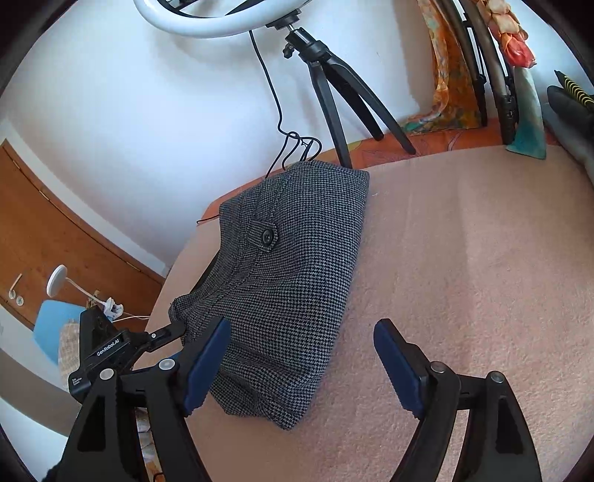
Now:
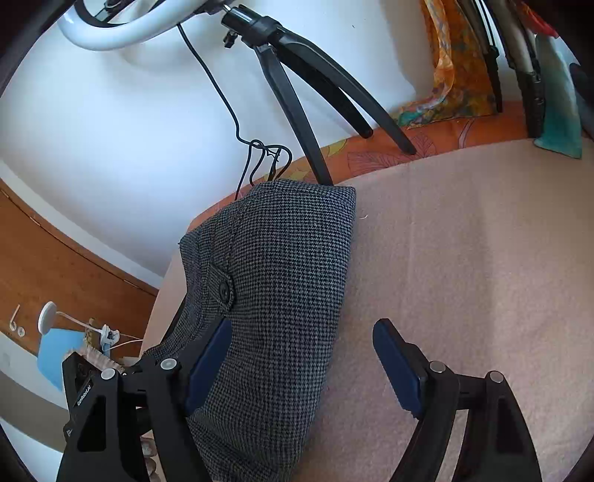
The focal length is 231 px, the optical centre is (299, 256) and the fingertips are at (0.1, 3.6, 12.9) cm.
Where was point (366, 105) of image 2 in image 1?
[381, 114]
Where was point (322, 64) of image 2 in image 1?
[354, 81]
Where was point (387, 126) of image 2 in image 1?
[395, 132]
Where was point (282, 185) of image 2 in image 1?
[318, 164]
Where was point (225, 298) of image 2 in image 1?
[267, 241]
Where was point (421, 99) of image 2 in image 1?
[422, 114]
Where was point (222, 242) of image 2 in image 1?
[268, 201]
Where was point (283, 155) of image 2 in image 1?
[314, 146]
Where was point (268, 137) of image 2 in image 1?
[301, 132]
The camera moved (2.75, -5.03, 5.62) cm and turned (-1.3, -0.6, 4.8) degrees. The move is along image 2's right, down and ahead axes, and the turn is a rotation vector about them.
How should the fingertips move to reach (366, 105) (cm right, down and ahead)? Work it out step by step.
Match in image 1: (381, 114)
Lens distortion: too large to triangulate
Depth by eye ≈ 15.5 cm
Right of the camera ≈ 5.6 cm
Down from the camera ≈ -12.5 cm
Offset = (right, down, depth) − fingertips = (5.6, -12.5, 15.5) − (0.1, 3.6, 12.9) = (5.5, -16.1, 2.6) cm
Between the fingers? no
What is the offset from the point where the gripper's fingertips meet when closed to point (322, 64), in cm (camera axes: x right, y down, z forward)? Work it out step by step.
Match in image 1: (354, 81)
Lens distortion: too large to triangulate
Depth by eye ≈ 12.8 cm
Right of the camera ≈ 1.8 cm
Down from the camera ≈ -14.6 cm
Offset = (right, down, depth) − fingertips = (1.8, -14.6, 12.8) − (0.1, 3.6, 12.9) = (1.7, -18.2, -0.1) cm
Between the fingers? no
